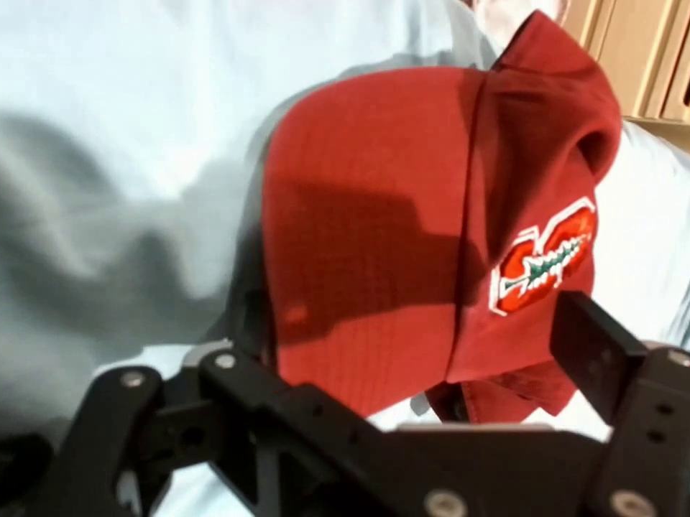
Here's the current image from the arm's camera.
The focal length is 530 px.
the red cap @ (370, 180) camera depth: 0.17 meters
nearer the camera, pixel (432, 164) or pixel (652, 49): pixel (432, 164)
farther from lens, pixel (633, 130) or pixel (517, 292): pixel (633, 130)
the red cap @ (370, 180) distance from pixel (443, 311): 0.05 meters
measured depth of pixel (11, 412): 0.12 meters
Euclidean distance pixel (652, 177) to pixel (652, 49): 0.60 meters
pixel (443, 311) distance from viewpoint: 0.19 meters
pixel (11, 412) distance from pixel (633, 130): 0.56 meters
